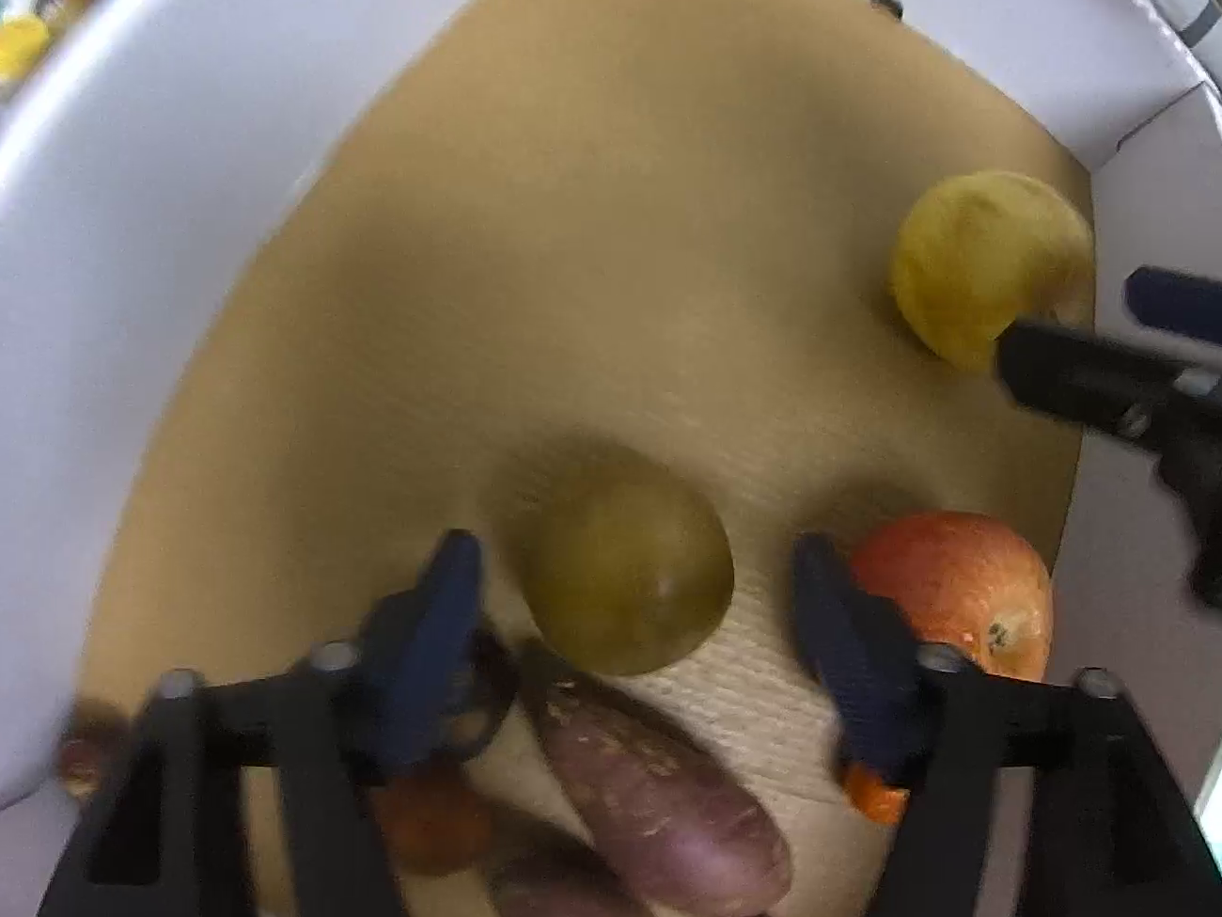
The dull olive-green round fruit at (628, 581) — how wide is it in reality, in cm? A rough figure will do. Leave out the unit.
4
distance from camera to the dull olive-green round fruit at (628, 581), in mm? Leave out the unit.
109
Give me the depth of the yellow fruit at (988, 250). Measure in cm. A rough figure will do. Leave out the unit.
13
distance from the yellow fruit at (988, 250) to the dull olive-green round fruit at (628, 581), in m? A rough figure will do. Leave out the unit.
0.12
